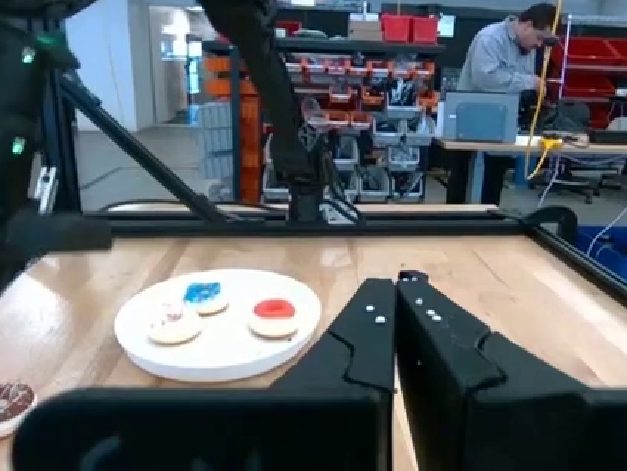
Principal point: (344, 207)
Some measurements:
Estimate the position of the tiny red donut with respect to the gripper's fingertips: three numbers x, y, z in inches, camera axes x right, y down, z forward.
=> -3.2, 3.2, 14.1
